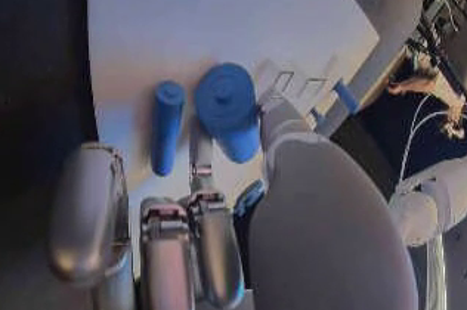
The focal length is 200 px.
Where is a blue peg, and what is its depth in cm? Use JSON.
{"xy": [167, 127], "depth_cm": 9.1}
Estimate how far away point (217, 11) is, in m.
0.08
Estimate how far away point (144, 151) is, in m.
0.11
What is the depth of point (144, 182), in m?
0.13
